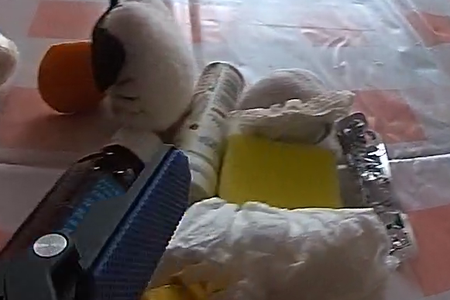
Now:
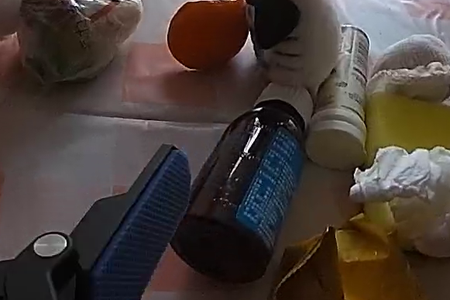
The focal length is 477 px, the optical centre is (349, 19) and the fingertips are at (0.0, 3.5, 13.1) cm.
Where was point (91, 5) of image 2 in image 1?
out of view
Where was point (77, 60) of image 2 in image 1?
out of view
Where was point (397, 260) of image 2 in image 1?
out of view
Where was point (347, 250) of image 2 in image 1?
out of view
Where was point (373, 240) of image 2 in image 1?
[193, 299]
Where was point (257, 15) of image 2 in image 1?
[93, 57]
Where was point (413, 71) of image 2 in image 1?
[267, 111]
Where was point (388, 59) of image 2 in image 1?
[248, 97]
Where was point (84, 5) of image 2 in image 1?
out of view
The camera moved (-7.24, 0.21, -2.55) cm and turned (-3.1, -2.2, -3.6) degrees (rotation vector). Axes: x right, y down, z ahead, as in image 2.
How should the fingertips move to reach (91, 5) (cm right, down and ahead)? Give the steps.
In image 1: out of view, so can't triangulate
Estimated depth ≈ 24.0 cm
Right of the camera ≈ -14.5 cm
Down from the camera ≈ -0.8 cm
From the fingertips = (right, down, depth) - fingertips = (-14.5, -0.8, 24.0) - (0.0, 3.5, 13.1) = (-14.5, -4.3, 10.9) cm
Between the fingers? no
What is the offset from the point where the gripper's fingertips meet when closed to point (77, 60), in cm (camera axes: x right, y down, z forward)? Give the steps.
In image 1: out of view, so can't triangulate
Estimated depth ≈ 23.2 cm
Right of the camera ≈ -15.0 cm
Down from the camera ≈ 2.3 cm
From the fingertips = (right, down, depth) - fingertips = (-15.0, 2.3, 23.2) - (0.0, 3.5, 13.1) = (-15.0, -1.2, 10.1) cm
Between the fingers? no
